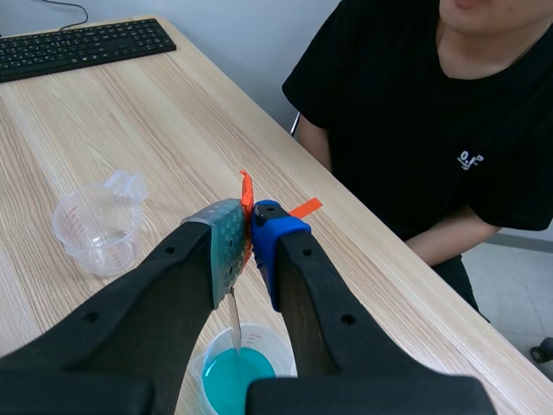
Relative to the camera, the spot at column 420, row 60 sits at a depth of 20 in.
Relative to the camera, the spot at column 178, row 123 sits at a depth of 24 in.
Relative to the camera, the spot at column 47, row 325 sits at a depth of 15 in.
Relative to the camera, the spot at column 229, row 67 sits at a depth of 37 in.
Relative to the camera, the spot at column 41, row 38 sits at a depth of 26 in.
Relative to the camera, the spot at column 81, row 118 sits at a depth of 23 in.
